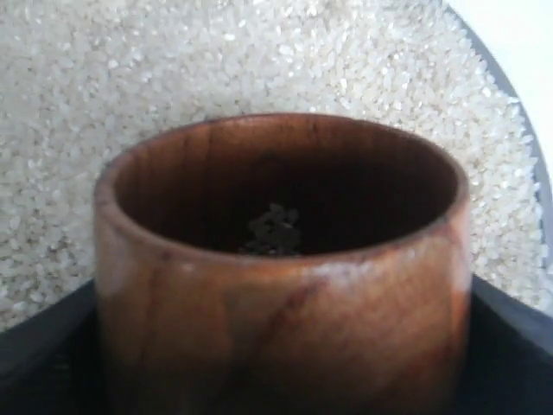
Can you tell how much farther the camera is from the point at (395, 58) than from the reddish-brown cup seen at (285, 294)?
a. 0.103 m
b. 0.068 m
a

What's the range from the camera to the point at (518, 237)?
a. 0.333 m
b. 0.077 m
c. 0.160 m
c

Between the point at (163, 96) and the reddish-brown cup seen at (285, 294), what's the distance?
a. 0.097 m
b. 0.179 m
a

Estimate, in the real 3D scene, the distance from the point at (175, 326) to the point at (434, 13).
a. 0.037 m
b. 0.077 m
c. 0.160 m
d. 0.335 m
c

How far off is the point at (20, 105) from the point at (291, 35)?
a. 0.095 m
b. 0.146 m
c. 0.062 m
a

